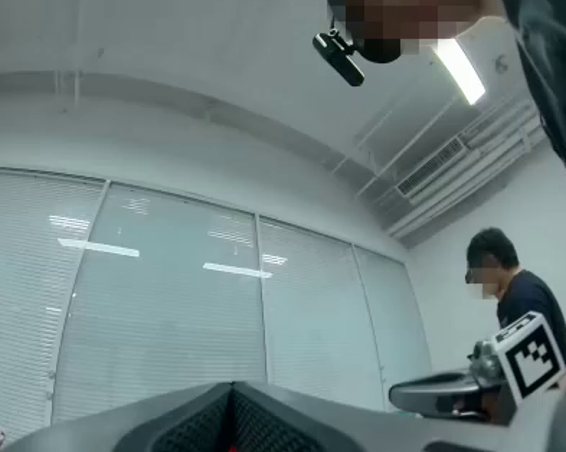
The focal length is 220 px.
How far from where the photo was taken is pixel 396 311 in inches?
84.76

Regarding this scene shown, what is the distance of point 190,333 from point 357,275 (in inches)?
64.40

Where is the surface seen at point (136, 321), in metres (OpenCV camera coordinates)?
(-0.706, 0.453, 0.824)

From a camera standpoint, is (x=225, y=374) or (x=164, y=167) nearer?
(x=225, y=374)

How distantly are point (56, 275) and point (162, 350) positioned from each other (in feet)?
2.27

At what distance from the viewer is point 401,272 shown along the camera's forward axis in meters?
2.64

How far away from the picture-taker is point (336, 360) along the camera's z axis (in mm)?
1384

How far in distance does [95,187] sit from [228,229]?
96.2cm

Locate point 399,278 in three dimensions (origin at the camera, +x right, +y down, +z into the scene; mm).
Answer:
(1431, 578, 2552)

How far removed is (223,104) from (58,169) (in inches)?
64.11

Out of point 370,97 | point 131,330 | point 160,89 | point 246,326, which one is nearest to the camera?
point 131,330

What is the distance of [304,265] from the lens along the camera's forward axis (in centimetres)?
172.6

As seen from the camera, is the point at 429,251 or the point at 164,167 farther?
the point at 429,251

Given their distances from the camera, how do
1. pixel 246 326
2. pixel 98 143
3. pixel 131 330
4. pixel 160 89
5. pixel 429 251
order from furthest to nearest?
1. pixel 429 251
2. pixel 160 89
3. pixel 98 143
4. pixel 246 326
5. pixel 131 330

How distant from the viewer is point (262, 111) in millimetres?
2161

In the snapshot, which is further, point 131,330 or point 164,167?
point 164,167

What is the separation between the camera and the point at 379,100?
2187 mm

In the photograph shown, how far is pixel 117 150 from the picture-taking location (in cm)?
137.0

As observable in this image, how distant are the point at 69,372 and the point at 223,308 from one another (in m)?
0.87

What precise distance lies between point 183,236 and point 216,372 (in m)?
0.83

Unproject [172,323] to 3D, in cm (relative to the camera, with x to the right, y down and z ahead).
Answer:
(-55.3, 48.8, 92.6)

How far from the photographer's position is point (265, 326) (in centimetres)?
122.8

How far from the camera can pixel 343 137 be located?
8.171 feet
